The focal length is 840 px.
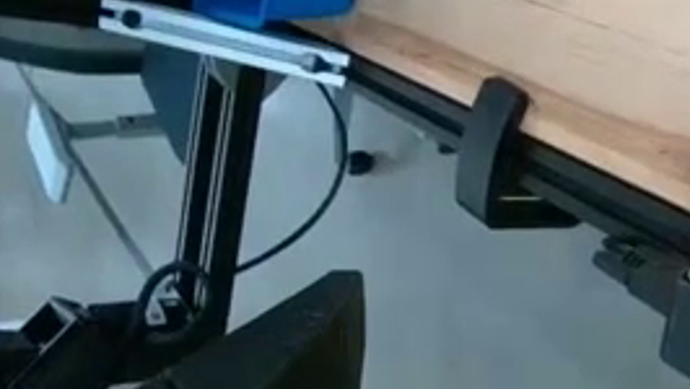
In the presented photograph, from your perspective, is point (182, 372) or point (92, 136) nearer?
point (182, 372)

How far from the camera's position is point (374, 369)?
2.080 metres

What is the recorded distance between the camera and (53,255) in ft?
14.182

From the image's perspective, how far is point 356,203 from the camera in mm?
2176

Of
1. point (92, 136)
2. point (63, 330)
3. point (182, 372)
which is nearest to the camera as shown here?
point (182, 372)

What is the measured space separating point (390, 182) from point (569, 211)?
1.715 meters

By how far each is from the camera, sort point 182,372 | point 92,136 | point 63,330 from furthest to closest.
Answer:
point 92,136 → point 63,330 → point 182,372

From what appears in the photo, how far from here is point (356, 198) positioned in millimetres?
2177

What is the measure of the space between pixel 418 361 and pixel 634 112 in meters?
1.665

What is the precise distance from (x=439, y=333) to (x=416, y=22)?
1.474 m

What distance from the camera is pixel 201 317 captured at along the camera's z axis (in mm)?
634

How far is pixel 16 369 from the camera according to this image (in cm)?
57.7

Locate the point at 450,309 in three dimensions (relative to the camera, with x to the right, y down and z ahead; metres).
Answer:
(0.230, 0.245, 1.805)

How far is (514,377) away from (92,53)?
1.118 meters

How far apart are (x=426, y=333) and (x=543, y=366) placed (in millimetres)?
386

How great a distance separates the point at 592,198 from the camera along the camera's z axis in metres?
0.312

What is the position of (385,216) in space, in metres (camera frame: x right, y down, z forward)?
(0.104, 0.052, 2.045)

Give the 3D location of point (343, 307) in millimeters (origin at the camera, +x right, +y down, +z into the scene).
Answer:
(0, 12, 96)

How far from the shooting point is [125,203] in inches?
137.60

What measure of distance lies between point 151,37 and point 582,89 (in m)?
0.287

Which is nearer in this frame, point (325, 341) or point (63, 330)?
point (325, 341)

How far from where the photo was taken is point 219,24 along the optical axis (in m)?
0.495
